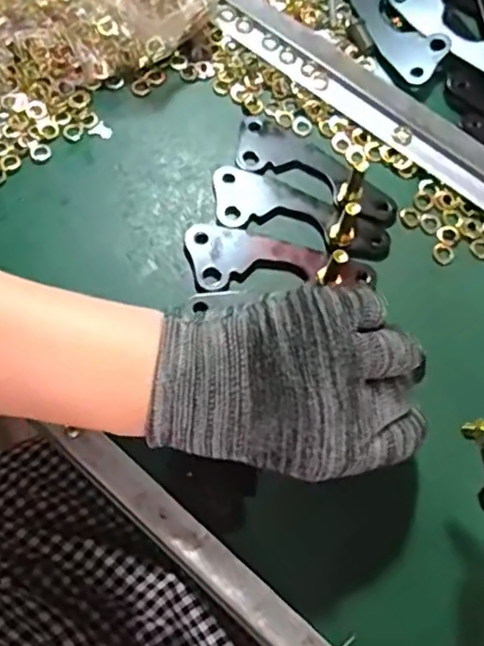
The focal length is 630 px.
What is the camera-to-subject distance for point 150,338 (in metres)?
0.286

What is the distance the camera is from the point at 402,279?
37.5cm

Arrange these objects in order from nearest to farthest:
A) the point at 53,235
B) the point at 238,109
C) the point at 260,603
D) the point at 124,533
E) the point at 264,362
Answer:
1. the point at 264,362
2. the point at 260,603
3. the point at 53,235
4. the point at 238,109
5. the point at 124,533

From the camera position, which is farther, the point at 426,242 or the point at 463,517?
the point at 426,242

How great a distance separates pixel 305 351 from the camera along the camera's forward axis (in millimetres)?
256

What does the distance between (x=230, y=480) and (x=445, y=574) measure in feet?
0.371

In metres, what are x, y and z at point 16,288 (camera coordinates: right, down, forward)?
(-0.095, -0.015, 0.263)

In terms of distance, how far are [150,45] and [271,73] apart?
81mm

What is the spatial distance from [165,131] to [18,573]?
310 millimetres

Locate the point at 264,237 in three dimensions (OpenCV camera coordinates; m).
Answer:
(0.013, -0.051, 0.375)

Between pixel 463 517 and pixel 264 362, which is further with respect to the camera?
pixel 463 517

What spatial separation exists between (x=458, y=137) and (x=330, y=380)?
0.232 m

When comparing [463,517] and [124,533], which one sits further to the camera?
[124,533]

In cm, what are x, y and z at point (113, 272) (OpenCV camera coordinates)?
(-7.4, -2.9, 36.0)

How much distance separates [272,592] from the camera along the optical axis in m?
0.303

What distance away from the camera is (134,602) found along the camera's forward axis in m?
0.450

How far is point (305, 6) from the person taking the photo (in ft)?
1.453

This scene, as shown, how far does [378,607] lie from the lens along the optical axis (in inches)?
11.97

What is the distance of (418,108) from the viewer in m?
0.413

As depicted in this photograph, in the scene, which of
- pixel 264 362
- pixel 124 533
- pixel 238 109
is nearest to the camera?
pixel 264 362

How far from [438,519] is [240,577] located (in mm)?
104

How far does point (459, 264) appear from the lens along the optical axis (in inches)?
15.00

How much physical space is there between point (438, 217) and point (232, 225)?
127 millimetres
